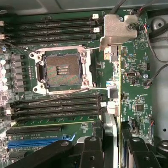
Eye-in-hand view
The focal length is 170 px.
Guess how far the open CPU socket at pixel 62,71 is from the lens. 0.274 metres
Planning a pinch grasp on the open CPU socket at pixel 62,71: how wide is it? 0.087 metres
